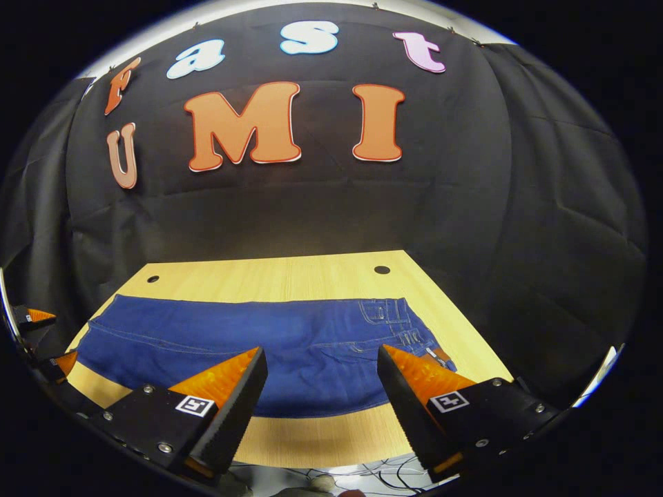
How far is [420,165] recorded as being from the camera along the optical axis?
2.026 feet

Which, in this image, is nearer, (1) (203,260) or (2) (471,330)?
(2) (471,330)

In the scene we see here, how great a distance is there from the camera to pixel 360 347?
0.378m

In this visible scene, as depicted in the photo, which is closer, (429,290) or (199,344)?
(199,344)

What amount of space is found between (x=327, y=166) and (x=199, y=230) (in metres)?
0.472

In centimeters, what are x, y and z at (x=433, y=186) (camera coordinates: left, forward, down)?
(-34.9, 67.0, -23.8)

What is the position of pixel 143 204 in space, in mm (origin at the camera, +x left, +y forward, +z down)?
(622, 527, -175)

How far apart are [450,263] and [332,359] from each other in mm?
656

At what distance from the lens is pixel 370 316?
1.560 feet

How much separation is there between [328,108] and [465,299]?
2.940ft

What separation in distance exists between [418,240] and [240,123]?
75.0 cm

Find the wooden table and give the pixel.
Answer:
[286, 279]

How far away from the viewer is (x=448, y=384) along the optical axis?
7.9 cm

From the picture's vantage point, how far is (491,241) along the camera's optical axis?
0.617 m

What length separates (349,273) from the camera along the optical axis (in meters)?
0.685

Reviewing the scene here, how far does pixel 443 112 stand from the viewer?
50.5cm

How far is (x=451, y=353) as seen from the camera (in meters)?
0.351

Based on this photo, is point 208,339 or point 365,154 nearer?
point 208,339
